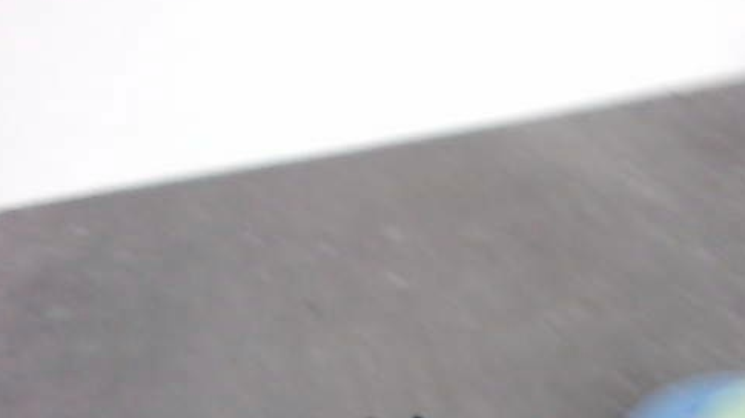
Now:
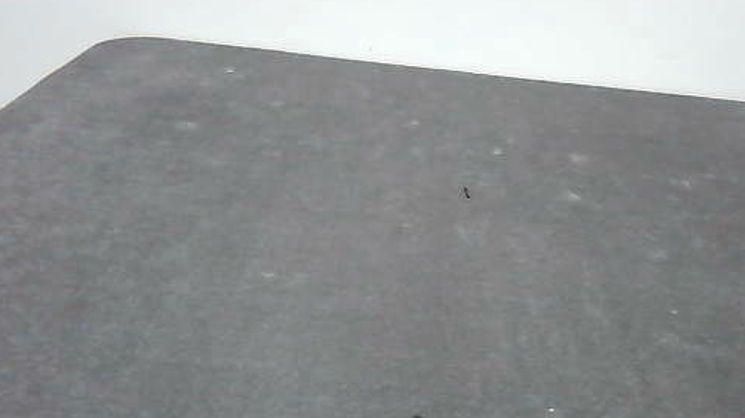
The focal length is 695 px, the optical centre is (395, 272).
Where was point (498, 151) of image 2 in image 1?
[328, 249]
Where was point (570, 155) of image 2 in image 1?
[387, 233]
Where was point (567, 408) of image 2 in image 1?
out of view
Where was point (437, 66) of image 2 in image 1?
[261, 164]
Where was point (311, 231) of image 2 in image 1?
[193, 392]
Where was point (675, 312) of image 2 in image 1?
[480, 373]
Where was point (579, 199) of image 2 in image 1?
[400, 280]
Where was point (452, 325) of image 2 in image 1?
out of view
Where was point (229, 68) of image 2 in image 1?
[77, 227]
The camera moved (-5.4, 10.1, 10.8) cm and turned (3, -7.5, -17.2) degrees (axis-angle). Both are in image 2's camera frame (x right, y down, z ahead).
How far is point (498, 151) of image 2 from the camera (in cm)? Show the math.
Match in image 1: (328, 249)
Lens distortion: small
With the camera's turn undone = (328, 249) rotated by (-3, 7.5, 17.2) degrees = (422, 280)
Parallax in y = 280 − 151 = 129 px
Pixels from centre = 280 − 272 = 8 px
Depth = (focal length × move down − pixels from centre × move ahead) / parallax = (695 × 10.1 − 8 × 10.8) / 129 = (7019.5 − 86.4) / 129 = 6933.1 / 129 = 53.7 cm
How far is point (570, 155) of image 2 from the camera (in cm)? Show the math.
Match in image 1: (387, 233)
Lens distortion: small
With the camera's turn undone = (387, 233) rotated by (-3, 7.5, 17.2) degrees = (484, 282)
Parallax in y = 282 − 155 = 127 px
Pixels from centre = 282 − 272 = 10 px
Depth = (focal length × move down − pixels from centre × move ahead) / parallax = (695 × 10.1 − 10 × 10.8) / 127 = (7019.5 − 108) / 127 = 6911.5 / 127 = 54.4 cm
